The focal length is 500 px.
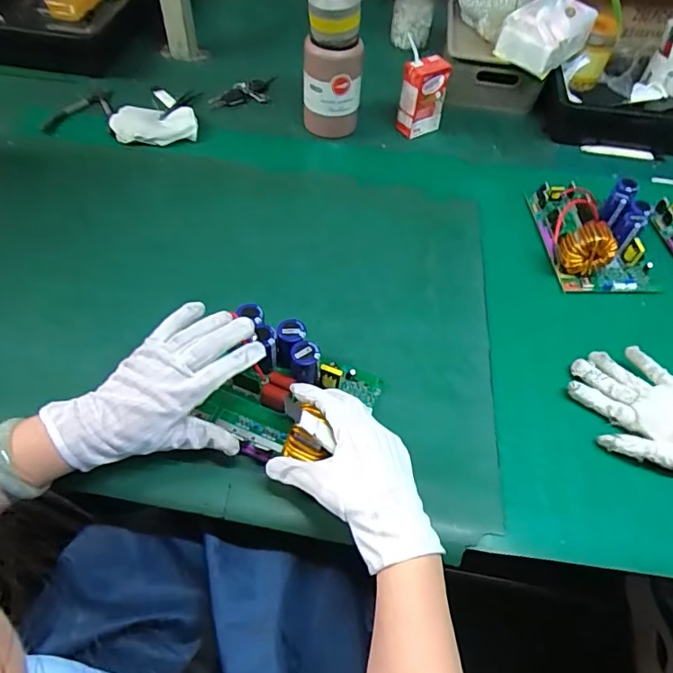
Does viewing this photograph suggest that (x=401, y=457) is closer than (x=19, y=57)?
Yes

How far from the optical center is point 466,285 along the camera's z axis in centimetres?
64.0

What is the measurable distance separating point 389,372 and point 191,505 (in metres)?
0.243

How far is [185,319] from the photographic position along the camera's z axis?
47.1 centimetres

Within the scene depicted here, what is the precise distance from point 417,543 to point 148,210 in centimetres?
55.6

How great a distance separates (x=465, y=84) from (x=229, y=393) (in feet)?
2.260

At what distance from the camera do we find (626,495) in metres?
0.497

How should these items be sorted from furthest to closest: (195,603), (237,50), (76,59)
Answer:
1. (237,50)
2. (76,59)
3. (195,603)

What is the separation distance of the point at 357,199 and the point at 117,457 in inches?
17.66

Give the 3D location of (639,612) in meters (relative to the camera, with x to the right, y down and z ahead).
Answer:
(0.523, 0.476, 0.867)

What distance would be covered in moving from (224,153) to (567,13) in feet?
1.915

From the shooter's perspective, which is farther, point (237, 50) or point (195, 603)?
point (237, 50)

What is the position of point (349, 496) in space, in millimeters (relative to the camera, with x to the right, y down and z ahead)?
(10, 126, 395)

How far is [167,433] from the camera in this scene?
1.433ft

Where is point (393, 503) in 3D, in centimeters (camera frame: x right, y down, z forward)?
(4.4, 13.0, 39.0)

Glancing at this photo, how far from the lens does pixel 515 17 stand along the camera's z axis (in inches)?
30.99

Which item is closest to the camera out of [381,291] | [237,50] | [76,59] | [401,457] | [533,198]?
[401,457]

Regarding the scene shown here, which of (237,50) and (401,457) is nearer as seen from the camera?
(401,457)

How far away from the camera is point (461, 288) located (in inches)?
25.05

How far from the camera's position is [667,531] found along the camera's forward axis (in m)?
0.476

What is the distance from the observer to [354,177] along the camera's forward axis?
73.0 centimetres

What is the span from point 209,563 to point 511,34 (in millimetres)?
853

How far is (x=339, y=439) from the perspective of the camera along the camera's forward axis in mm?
416
